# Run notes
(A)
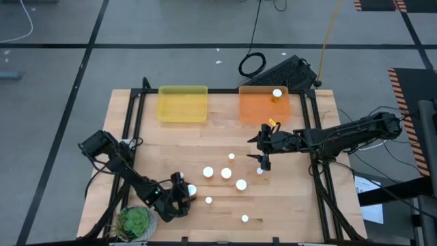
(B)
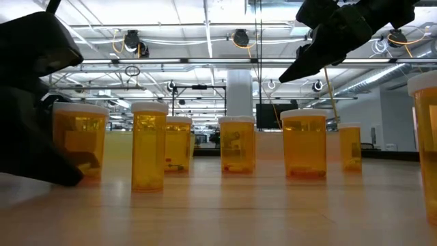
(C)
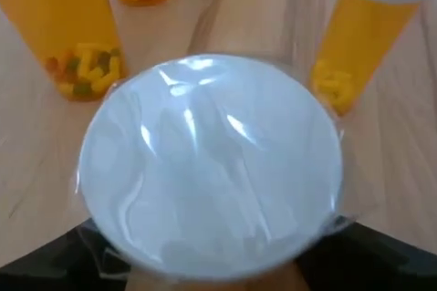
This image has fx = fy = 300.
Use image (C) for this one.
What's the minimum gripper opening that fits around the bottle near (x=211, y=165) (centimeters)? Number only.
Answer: 6.7
